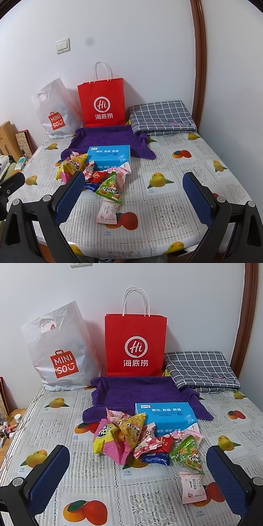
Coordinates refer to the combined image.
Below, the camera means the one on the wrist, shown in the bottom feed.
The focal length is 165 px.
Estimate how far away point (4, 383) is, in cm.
66.0
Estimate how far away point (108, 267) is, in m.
0.481
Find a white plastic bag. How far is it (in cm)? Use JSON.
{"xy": [61, 350], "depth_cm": 50.8}
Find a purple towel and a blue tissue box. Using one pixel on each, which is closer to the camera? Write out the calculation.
Purple towel: pixel (130, 390), depth ≈ 61.6 cm
Blue tissue box: pixel (165, 416), depth ≈ 40.3 cm
Compare the depths: 40.3 < 61.6
Answer: blue tissue box
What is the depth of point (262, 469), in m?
0.314
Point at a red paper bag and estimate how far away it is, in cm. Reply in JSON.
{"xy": [135, 345], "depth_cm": 58.6}
